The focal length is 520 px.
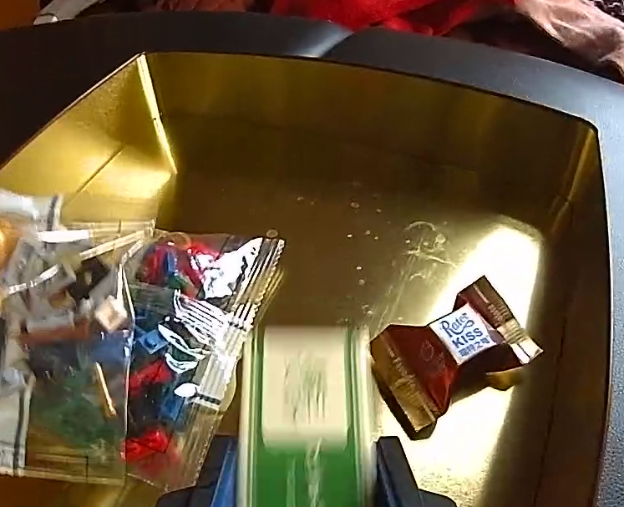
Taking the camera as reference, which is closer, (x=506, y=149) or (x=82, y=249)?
(x=82, y=249)

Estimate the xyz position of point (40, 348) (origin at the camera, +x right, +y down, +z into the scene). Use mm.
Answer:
(-83, 27, 139)

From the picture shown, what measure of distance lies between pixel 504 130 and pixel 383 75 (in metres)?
0.070

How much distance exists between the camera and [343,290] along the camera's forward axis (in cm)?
22.5

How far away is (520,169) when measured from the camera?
26.1cm

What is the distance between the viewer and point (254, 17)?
19.72 inches

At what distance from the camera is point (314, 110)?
0.963ft

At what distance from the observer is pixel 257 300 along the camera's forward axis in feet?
0.680

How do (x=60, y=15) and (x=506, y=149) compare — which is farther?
(x=60, y=15)

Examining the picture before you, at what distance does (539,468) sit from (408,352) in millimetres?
66

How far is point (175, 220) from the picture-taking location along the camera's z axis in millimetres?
266

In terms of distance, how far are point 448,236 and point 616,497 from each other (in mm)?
142

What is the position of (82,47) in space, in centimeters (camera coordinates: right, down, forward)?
(-25.7, -24.2, 51.3)

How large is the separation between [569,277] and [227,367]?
0.156 metres

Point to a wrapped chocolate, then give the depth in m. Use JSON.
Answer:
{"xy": [454, 357], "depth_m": 0.167}

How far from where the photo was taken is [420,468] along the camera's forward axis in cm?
16.6

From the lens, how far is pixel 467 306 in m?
0.181

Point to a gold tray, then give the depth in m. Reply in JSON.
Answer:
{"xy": [570, 196], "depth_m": 0.250}

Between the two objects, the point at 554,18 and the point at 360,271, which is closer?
the point at 360,271
